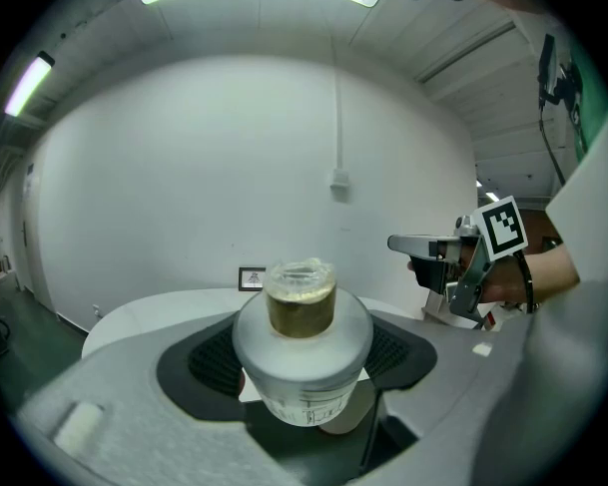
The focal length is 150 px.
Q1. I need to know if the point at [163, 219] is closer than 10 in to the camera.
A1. No

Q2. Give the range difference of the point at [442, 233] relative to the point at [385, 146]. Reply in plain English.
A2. In this image, the point at [442, 233] is behind the point at [385, 146] by roughly 9.0 in.

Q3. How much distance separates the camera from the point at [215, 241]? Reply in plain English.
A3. From the lens, the point at [215, 241] is about 26.4 in away.

